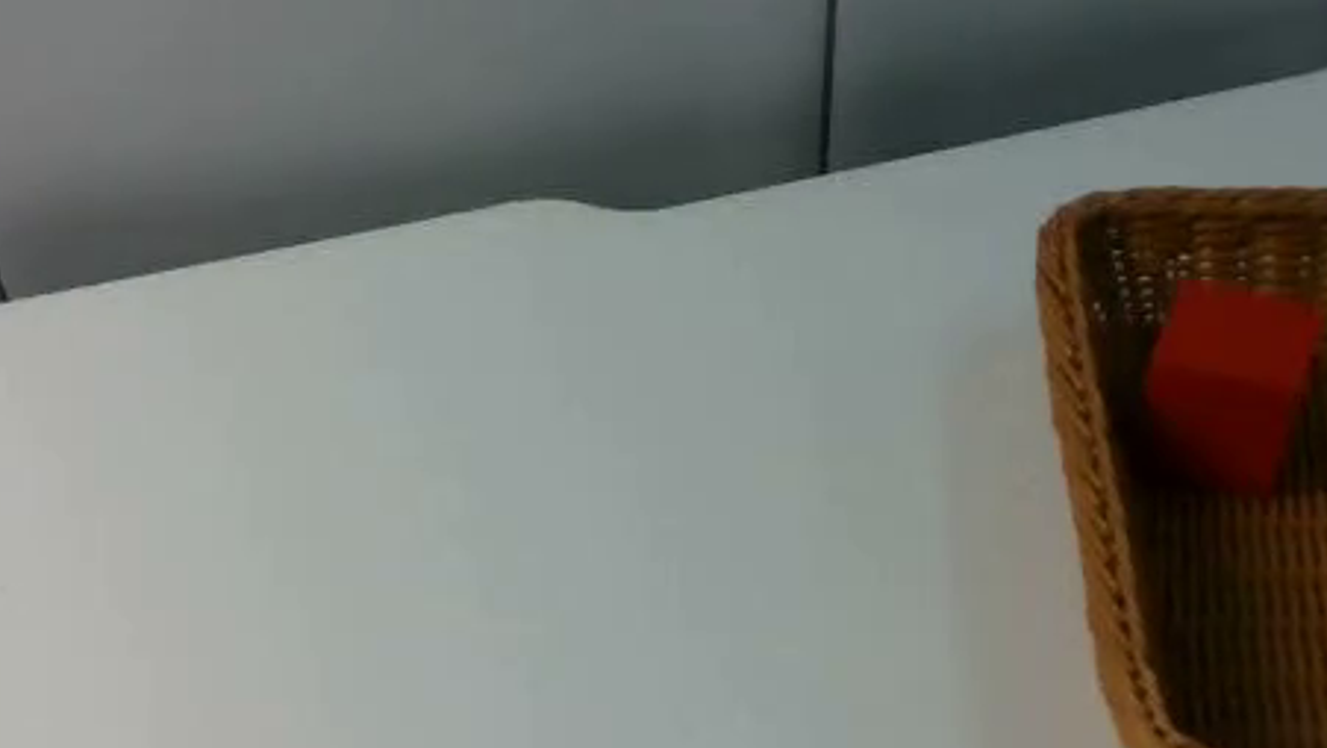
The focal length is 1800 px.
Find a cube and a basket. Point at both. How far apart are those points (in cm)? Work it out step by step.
Cube: at (1231, 384), depth ~ 61.6 cm
Basket: at (1084, 437), depth ~ 59.2 cm
Gap in the image plane ~ 5.9 cm
Depth gap = 61.6 - 59.2 = 2.4 cm
Distance = sqrt(gap in the image plane**2 + depth gap**2) = sqrt(5.9**2 + 2.4**2) = 6.4 cm
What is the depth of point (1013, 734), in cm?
57.3
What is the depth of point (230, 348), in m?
0.756
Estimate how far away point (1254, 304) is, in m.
0.640
